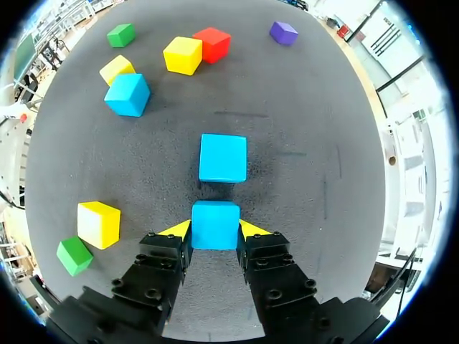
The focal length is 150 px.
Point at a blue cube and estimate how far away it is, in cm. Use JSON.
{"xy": [215, 218], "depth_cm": 8.8}
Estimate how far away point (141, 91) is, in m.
0.11
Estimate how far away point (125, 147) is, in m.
0.12
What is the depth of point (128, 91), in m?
0.10
